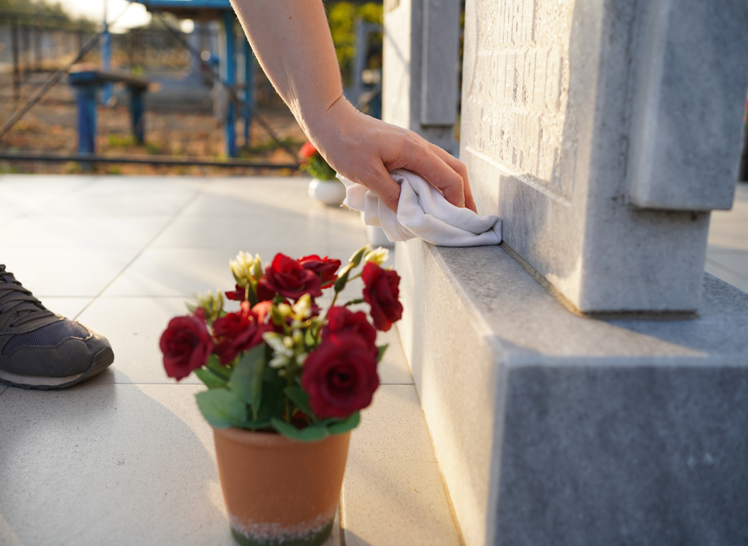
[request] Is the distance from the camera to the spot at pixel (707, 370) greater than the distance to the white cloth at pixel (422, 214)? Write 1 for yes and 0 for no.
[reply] 0
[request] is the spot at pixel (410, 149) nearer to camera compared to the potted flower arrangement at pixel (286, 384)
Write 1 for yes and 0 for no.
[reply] 0
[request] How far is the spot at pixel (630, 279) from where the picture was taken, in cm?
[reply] Maybe 80.5 cm.
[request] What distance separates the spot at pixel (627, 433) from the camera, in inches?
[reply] 30.2 in.
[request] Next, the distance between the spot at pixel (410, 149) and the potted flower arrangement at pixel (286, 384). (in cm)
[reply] Around 26.7 cm, point to point.
